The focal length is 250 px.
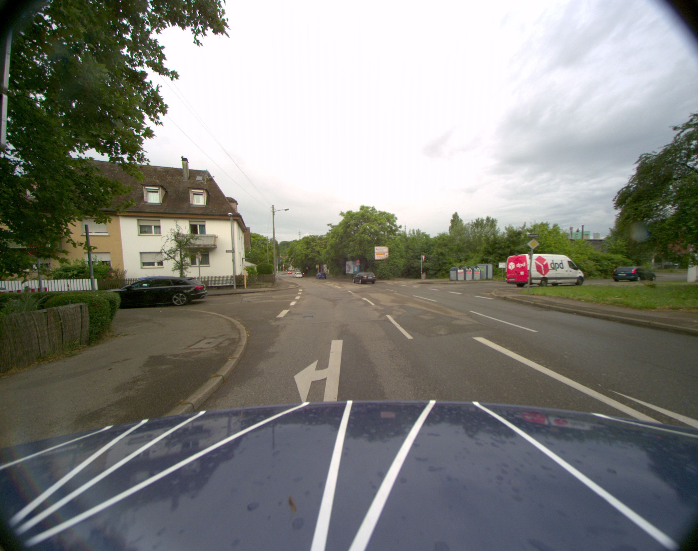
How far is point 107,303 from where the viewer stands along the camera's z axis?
19.7ft

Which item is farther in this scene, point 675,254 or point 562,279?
point 562,279

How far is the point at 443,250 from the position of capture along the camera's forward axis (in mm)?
35827

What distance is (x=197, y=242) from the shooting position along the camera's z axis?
21.8 m

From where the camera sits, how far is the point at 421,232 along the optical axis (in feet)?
167

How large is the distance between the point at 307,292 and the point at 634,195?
19.3m

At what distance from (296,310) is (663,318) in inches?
473

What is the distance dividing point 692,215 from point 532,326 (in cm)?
812

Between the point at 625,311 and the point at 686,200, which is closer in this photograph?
the point at 625,311

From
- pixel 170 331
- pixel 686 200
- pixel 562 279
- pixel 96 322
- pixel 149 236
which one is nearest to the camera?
pixel 96 322

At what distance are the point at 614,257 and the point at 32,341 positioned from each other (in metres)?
50.1

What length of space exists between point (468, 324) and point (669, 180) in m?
12.1

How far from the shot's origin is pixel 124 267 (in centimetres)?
2096

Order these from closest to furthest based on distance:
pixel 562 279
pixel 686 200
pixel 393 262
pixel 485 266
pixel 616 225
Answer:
pixel 686 200
pixel 616 225
pixel 562 279
pixel 485 266
pixel 393 262

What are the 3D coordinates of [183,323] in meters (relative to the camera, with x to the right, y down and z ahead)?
(-5.40, 1.47, 7.92)

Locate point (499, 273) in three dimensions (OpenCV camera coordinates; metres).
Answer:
(19.16, -0.60, 31.44)

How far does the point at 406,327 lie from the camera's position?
7.18m

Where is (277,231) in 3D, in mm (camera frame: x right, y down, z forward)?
(-9318, -5992, 31212)

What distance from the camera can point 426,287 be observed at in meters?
23.2

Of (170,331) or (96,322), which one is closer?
(96,322)

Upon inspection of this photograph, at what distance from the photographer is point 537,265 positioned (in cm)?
1839

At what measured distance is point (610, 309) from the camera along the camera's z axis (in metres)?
8.87

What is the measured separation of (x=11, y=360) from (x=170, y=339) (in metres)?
2.52
